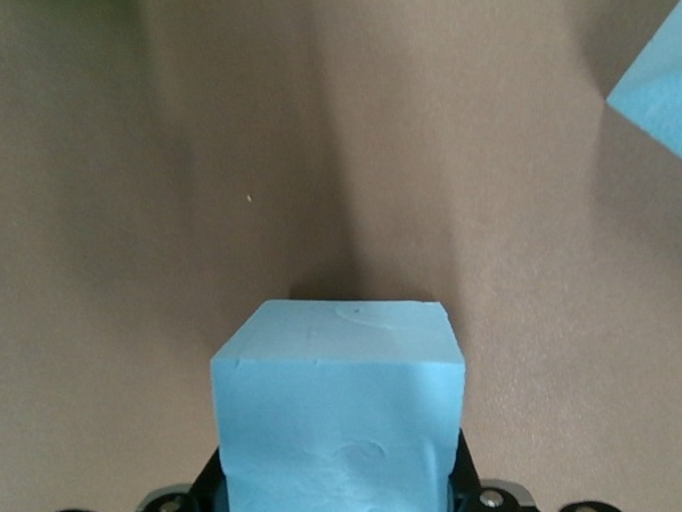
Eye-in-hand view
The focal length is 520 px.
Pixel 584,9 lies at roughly 15.9 cm from the camera.
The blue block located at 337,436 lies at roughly 11.8 cm from the camera.
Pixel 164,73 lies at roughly 17.6 cm from the camera.
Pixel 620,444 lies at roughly 17.9 cm from the camera.
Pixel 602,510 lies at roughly 10.1 cm from the camera.
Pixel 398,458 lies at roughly 11.8 cm from the camera.
